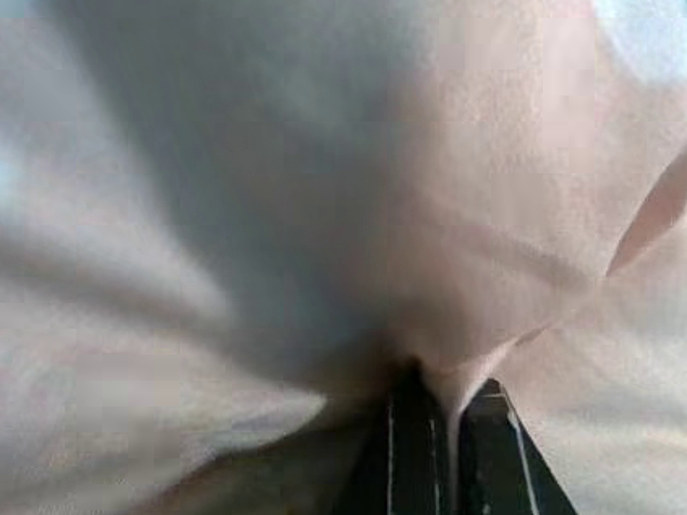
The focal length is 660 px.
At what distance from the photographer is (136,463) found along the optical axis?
0.238 ft

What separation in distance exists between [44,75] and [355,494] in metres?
0.053

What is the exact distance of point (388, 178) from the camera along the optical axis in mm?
66

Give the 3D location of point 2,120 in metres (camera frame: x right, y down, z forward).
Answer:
(-0.031, -0.012, 0.062)

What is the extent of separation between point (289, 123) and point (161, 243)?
1.8cm

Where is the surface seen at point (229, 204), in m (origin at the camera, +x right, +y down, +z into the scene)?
(-0.012, -0.005, 0.069)

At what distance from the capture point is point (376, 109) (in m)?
0.062

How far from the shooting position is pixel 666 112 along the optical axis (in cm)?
7.2

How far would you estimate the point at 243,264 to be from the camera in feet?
0.242

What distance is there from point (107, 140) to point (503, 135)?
3.8 centimetres

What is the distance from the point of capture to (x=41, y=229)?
63 millimetres

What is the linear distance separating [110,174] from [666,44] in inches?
2.36

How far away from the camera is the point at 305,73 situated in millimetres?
62

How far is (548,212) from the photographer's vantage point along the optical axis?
0.070m

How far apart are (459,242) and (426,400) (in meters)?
0.024

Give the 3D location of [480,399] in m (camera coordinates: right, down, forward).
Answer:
(0.017, 0.018, 0.082)

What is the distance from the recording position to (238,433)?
0.080m
